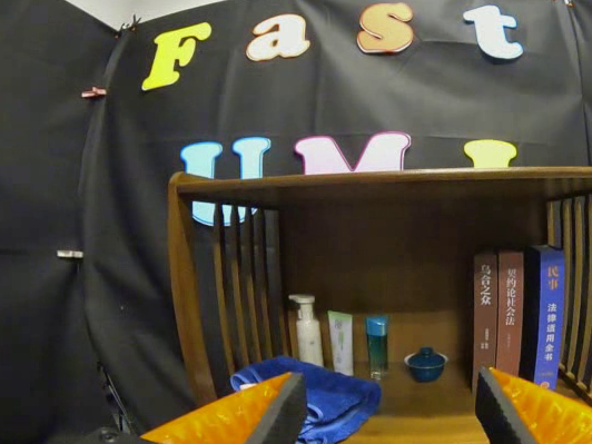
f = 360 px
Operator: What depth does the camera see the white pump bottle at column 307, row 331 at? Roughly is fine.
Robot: about 25 inches
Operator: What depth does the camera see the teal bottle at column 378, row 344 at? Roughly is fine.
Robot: about 24 inches
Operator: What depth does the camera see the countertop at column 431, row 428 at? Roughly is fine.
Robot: about 16 inches
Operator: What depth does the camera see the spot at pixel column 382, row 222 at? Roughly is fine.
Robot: about 28 inches
